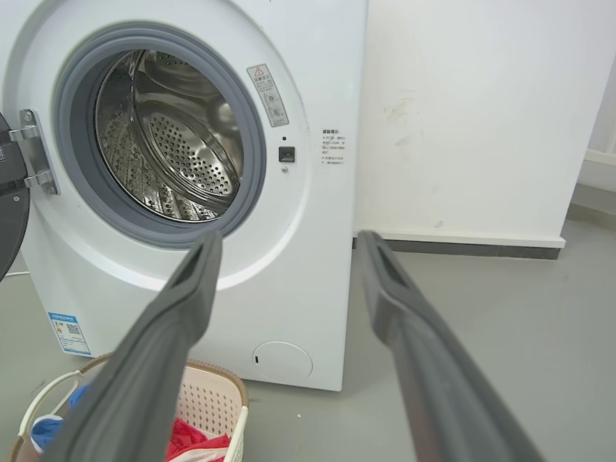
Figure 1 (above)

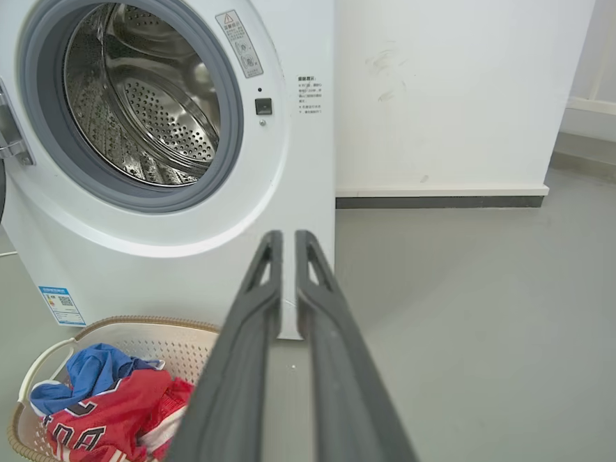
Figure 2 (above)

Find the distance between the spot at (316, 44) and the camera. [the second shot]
Around 402 mm.
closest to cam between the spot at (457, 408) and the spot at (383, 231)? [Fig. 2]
The spot at (457, 408).
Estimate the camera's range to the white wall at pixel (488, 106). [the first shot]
Around 950 mm.
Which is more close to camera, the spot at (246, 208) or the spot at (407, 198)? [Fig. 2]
The spot at (246, 208).
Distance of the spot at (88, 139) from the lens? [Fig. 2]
Around 594 mm.
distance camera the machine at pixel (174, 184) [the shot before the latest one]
Around 914 mm.
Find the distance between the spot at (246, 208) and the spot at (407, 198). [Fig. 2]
Around 748 mm.
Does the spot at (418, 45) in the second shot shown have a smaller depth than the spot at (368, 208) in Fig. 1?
Yes.
